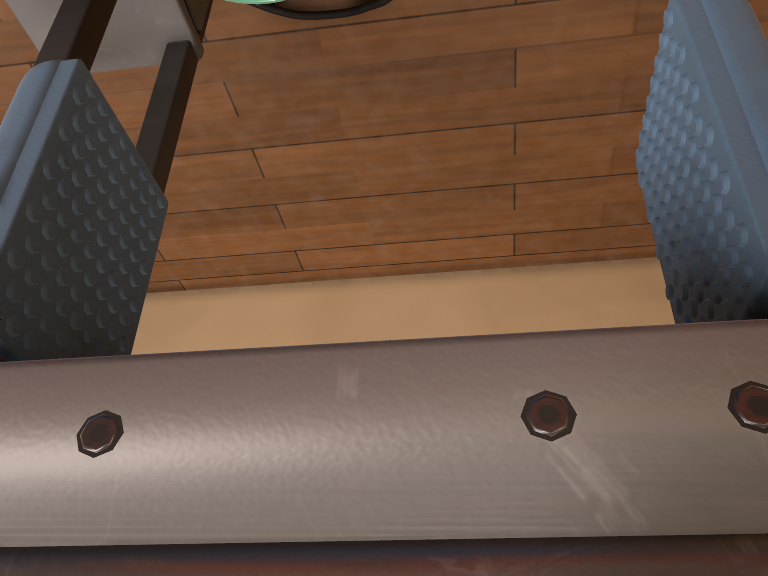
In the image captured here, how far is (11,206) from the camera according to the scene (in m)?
0.100

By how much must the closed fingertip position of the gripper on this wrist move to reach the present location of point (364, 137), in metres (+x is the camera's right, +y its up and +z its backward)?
(-0.039, 0.279, -1.323)

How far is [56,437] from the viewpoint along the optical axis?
6.9 centimetres

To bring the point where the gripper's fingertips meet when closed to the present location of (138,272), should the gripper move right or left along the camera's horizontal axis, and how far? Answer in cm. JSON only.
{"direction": "left", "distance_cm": 4.6}

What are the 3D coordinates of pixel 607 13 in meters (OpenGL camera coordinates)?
(0.383, 0.470, -1.201)

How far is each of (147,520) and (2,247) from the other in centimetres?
5.2

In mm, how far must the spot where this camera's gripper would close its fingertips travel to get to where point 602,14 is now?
1220

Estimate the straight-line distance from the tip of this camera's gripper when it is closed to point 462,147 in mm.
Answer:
1377

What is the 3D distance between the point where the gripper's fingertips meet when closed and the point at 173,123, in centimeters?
58.1

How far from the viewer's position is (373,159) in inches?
59.17

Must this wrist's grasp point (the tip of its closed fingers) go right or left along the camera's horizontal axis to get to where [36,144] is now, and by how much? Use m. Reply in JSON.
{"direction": "left", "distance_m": 0.052}

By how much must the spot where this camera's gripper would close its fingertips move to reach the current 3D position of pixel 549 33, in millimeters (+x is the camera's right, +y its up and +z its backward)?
(293, 416, -1108)

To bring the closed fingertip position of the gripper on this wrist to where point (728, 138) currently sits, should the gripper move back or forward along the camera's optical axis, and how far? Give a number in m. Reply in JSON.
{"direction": "back", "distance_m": 0.040}

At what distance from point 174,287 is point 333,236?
0.510 meters

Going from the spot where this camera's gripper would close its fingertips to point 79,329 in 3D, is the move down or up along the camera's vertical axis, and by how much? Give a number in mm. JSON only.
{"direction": "down", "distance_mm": 39}

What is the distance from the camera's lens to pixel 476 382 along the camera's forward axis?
0.217 ft

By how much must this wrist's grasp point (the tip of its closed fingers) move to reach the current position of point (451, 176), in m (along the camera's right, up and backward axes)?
(0.150, 0.213, -1.415)

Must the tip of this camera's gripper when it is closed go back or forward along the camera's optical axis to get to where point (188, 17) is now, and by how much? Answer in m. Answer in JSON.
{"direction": "forward", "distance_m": 0.576}

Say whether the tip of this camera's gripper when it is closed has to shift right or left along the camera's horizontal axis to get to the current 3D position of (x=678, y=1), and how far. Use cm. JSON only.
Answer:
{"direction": "right", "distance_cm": 4.5}

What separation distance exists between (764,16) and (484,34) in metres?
0.475
